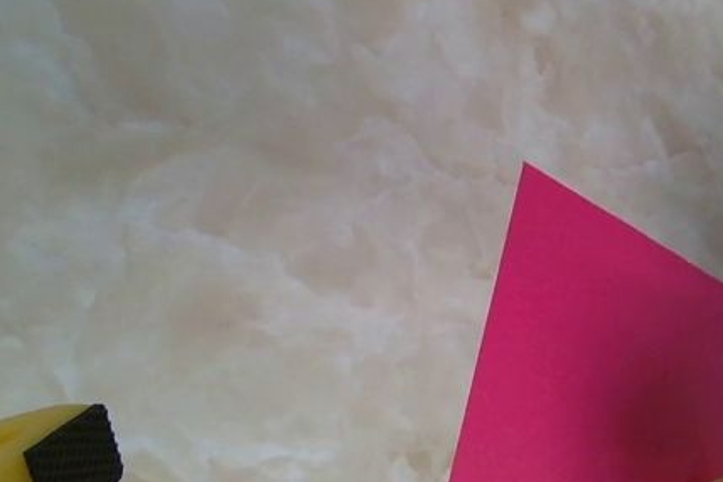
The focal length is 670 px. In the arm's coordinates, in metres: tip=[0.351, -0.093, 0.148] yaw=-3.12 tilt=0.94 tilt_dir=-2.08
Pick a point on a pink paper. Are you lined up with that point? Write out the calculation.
Pink paper: pixel (615, 398)
Where the gripper would land if lowered vertically: (183, 426)
Offset right in the image ≈ 0.186 m
Offset up in the image ≈ 0.013 m
Image right, in the arm's axes = (cos(yaw), sin(yaw)) = (cos(-3.12), sin(-3.12)) = (-1.000, -0.022)
Image up, in the arm's axes = (-sin(yaw), cos(yaw)) = (0.022, -1.000)
Move = offset right * image right + offset up * image up = 0.186 * (-1.000, -0.022) + 0.013 * (0.022, -1.000) = (-0.186, -0.017) m
Target = tip + move = (0.351, -0.093) + (-0.186, -0.017) = (0.165, -0.110) m
Length of the move = sqrt((-0.186)^2 + (-0.017)^2) = 0.187 m
Lined up (within 0.02 m)? 0.187 >= 0.02, so no
